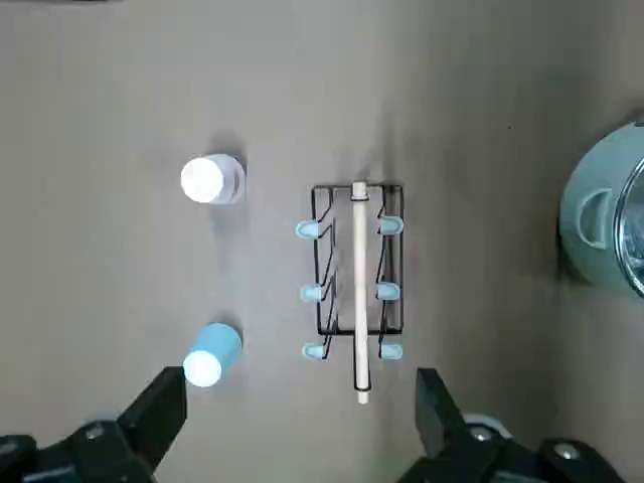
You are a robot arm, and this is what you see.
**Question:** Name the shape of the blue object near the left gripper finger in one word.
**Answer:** Cylinder

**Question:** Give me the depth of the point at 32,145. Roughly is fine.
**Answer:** roughly 59 centimeters

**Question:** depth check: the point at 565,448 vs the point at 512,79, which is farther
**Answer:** the point at 512,79

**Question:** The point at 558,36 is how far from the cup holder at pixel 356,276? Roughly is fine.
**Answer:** roughly 44 centimeters

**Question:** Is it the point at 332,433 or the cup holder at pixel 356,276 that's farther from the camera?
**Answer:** the point at 332,433

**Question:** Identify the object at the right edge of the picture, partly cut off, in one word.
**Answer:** Pot

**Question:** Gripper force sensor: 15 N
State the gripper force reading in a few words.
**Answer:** 15 N

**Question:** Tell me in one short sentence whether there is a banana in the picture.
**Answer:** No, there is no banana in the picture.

